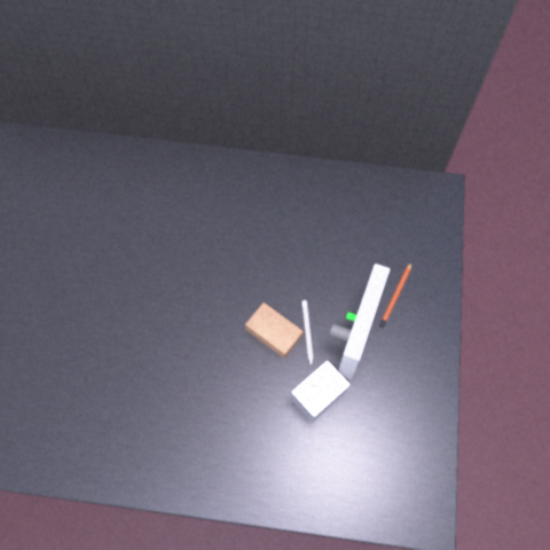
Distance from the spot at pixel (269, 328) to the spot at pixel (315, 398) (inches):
5.8
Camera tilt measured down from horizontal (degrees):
66
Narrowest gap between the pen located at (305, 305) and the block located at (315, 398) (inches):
0.8
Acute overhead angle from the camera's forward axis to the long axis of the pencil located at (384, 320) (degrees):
27
